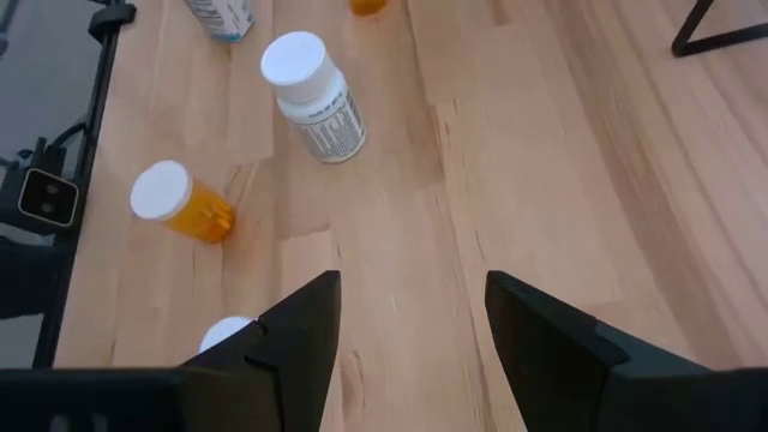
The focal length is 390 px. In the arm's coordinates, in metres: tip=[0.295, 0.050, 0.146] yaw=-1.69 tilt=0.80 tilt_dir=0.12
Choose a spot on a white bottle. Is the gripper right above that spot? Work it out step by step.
White bottle: at (303, 73)
Going straight down, the gripper lands at: (456, 344)
Gap right in the image ~ -0.075 m
Gap up in the image ~ 0.150 m
Image right, in the arm's axes = (cos(yaw), sin(yaw)) = (cos(-1.69), sin(-1.69)) = (-0.119, -0.993)
Image up, in the arm's axes = (-sin(yaw), cos(yaw)) = (0.993, -0.119)
Move = gap right * image right + gap up * image up = -0.075 * (-0.119, -0.993) + 0.150 * (0.993, -0.119) = (0.158, 0.057) m
Target = tip + move = (0.295, 0.050) + (0.158, 0.057) = (0.453, 0.107) m
Length of the move = sqrt(0.158**2 + 0.057**2) = 0.168 m
Lined up (within 0.02 m)? 0.168 >= 0.02, so no
